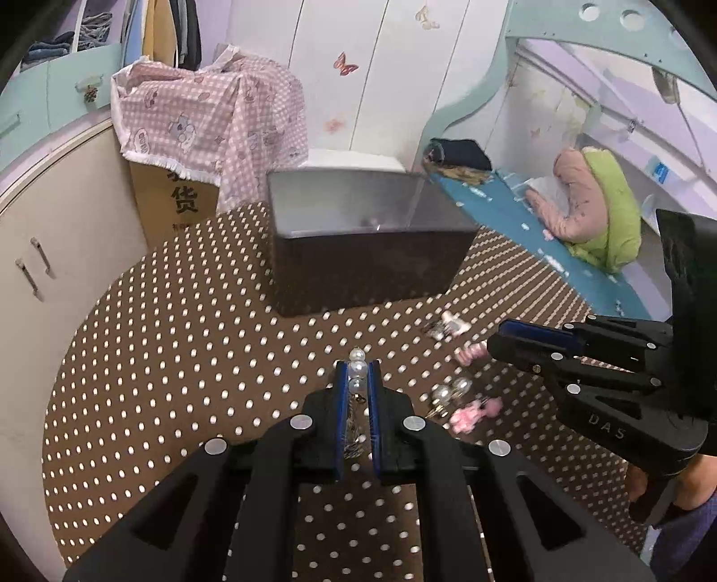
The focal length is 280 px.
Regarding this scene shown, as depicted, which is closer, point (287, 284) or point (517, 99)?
point (287, 284)

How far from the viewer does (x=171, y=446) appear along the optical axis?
110 mm

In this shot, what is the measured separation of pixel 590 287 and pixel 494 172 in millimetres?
995

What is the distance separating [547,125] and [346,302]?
194.1 centimetres

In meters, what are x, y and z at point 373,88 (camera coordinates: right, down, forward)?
(0.074, -1.081, 1.116)

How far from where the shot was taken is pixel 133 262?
2.520 ft

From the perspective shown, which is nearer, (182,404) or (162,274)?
(182,404)

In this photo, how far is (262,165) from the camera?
0.787 m

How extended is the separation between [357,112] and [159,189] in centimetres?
104.2

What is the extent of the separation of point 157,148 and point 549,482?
3.119 ft

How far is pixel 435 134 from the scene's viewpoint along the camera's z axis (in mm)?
1308

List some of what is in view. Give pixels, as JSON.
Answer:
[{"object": "pearl bracelet", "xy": [357, 368]}]

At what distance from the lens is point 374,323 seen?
0.197m

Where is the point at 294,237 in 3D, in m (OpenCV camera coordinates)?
(-0.034, -0.032, 0.139)

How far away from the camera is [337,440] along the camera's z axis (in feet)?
0.231

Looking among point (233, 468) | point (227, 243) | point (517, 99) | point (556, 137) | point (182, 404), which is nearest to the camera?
point (233, 468)

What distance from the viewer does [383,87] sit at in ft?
3.654

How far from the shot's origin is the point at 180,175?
1.904 ft
